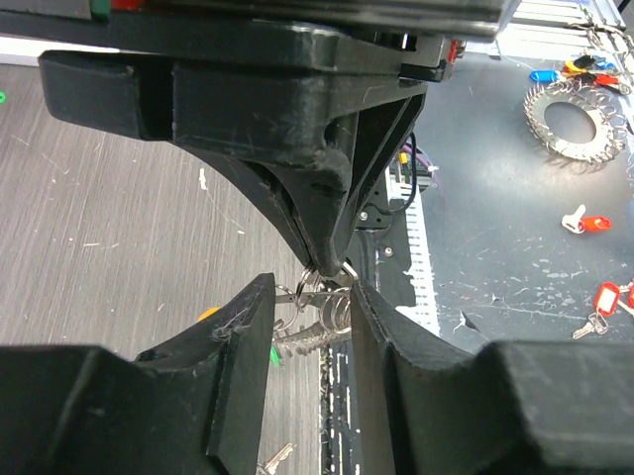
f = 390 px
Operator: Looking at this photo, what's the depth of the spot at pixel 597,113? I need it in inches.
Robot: 24.5 in
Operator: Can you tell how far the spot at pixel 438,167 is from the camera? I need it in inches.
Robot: 21.4 in
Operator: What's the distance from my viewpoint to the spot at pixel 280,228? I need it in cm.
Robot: 12.7 cm
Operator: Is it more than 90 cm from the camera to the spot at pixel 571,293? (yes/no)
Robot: no
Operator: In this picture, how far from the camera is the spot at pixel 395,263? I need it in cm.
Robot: 47.4 cm
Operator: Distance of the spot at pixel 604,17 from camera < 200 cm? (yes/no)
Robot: yes
